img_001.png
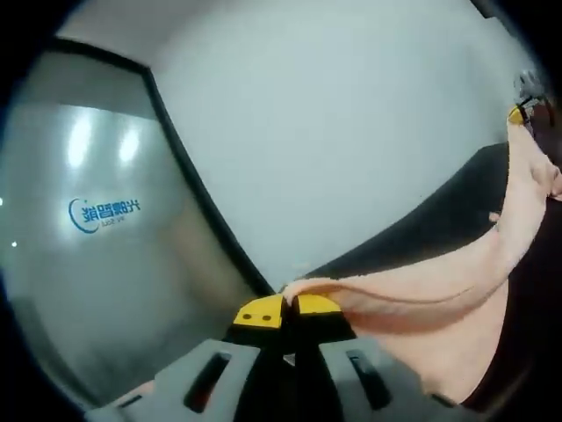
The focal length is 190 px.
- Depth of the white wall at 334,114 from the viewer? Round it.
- 0.62 m.
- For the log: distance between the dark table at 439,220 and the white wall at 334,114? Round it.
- 0.52 m.
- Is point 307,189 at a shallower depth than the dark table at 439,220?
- Nope.
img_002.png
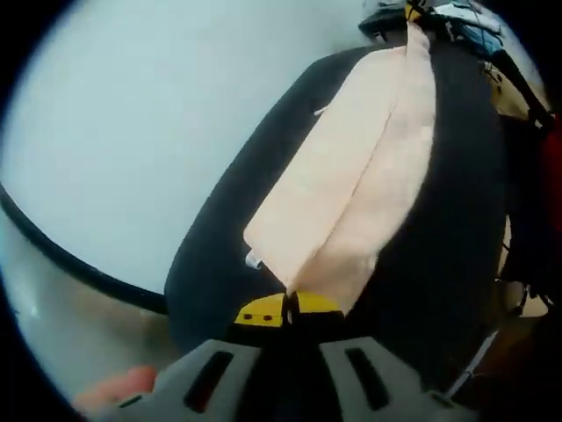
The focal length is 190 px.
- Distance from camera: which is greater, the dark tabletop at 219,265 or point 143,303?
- Point 143,303.
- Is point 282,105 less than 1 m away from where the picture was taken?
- Yep.
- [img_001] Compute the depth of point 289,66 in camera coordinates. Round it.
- 0.61 m.
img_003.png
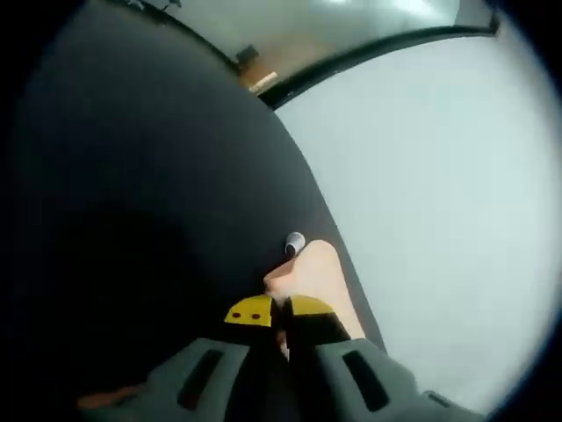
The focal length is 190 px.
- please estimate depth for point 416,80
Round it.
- 0.39 m.
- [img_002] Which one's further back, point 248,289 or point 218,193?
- Point 218,193.
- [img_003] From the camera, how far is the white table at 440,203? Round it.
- 0.42 m.
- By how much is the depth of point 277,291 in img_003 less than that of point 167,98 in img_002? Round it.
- 0.28 m.
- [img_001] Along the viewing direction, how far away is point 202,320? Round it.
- 0.47 m.
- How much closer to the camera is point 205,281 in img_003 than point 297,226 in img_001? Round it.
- 0.61 m.
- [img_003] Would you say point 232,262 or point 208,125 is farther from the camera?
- Point 208,125.
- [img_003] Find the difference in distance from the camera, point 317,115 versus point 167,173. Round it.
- 0.44 m.
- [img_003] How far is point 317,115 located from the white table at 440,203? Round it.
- 0.48 m.
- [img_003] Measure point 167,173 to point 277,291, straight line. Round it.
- 0.11 m.
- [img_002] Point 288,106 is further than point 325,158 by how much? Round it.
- 0.25 m.
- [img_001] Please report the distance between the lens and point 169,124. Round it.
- 0.72 m.
